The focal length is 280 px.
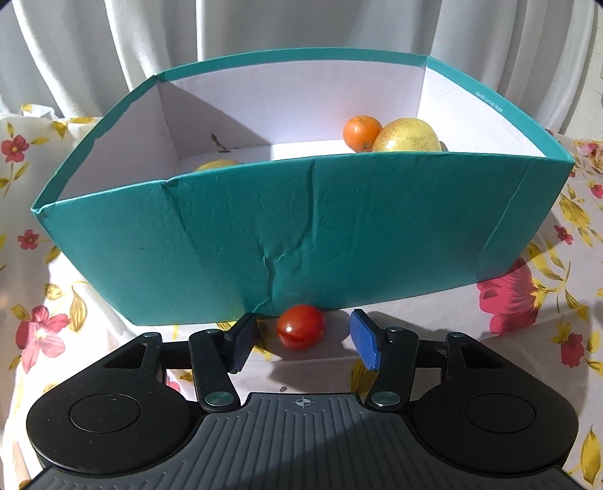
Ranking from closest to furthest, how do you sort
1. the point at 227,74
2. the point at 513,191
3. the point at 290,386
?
the point at 513,191, the point at 290,386, the point at 227,74

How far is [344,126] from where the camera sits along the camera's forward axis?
0.879ft

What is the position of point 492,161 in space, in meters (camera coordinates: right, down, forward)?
(0.078, -0.036, 0.092)

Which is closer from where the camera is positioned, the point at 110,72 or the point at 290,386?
the point at 290,386

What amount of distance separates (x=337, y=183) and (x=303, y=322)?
0.080m

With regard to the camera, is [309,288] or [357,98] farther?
[357,98]

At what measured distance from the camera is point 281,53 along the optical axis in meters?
0.218

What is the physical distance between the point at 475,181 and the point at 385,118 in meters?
0.217

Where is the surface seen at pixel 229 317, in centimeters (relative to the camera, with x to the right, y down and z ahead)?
(-4.3, 4.1, 16.2)

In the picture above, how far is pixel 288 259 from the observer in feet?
0.397

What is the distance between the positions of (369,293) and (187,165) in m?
0.234

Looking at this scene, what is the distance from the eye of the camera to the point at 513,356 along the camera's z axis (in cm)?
13.8

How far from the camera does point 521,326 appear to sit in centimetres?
15.1

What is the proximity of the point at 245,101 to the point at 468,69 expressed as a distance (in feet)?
1.199

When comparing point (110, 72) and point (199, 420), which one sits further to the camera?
point (110, 72)

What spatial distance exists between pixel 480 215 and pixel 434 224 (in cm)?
2.8

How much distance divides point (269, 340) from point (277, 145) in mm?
215

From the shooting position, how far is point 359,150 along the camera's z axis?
0.883 feet

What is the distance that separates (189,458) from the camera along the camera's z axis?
4.1 cm

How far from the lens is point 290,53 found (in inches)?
8.64

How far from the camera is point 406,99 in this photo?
26.2 cm

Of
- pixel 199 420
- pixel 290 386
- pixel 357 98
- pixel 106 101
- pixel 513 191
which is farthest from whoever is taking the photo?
pixel 106 101

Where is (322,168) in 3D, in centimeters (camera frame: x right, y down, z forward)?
(0.7, -2.6, 8.7)
